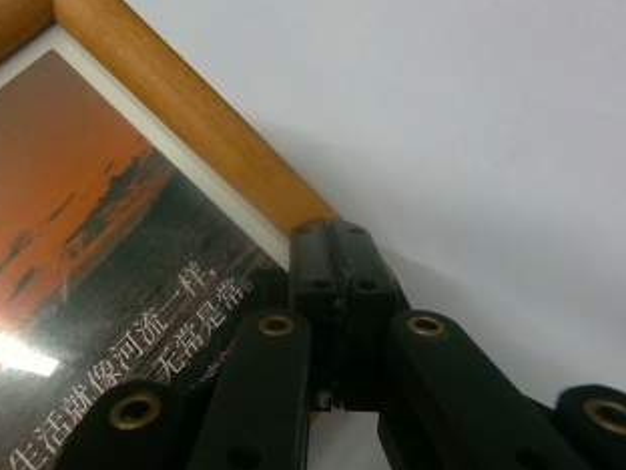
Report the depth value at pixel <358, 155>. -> About 6.3 inches.
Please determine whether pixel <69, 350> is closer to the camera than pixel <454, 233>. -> Yes.
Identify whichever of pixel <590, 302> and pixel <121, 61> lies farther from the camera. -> Pixel <590, 302>.
